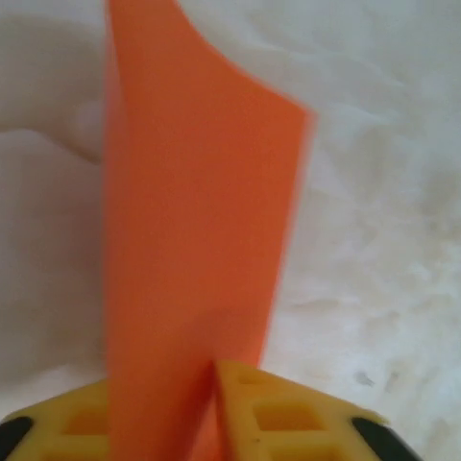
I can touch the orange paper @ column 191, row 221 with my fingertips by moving 0 cm left, 3 cm up and 2 cm forward.
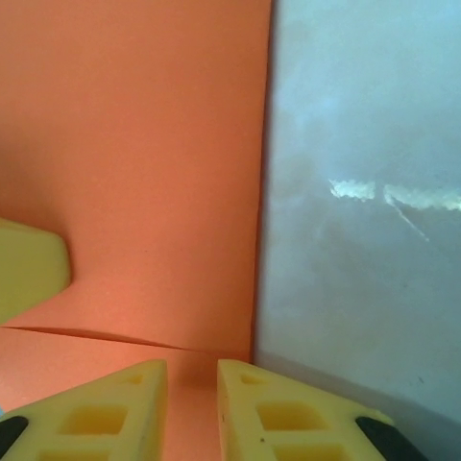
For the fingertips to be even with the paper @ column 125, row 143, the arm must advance 4 cm.
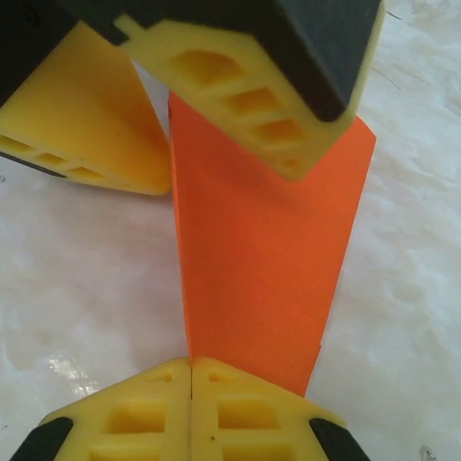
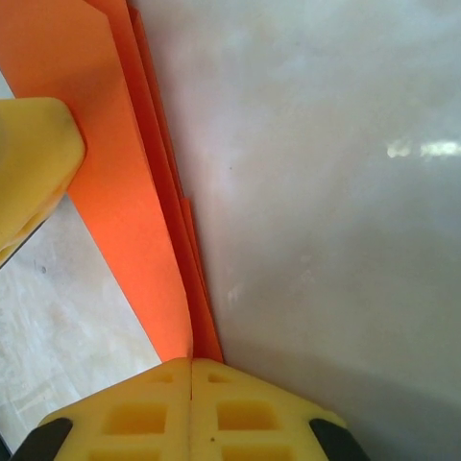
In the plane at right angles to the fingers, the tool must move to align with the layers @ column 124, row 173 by 2 cm left and 5 cm up.
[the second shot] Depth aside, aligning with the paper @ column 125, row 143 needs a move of 2 cm left and 5 cm up.
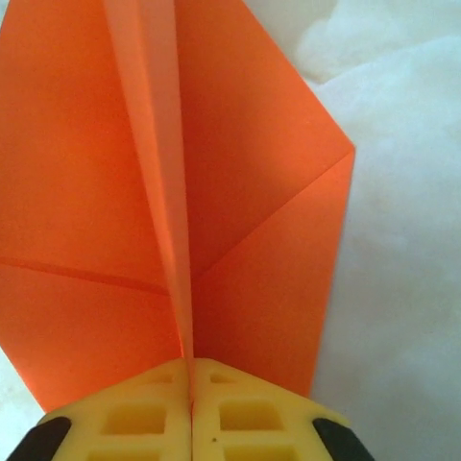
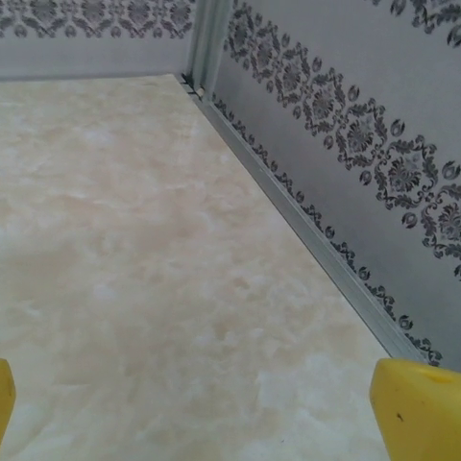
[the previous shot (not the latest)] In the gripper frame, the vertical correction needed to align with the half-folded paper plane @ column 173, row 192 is 4 cm up.
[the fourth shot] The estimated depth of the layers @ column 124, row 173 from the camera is 9 cm.
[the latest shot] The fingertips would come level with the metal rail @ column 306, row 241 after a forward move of 25 cm.
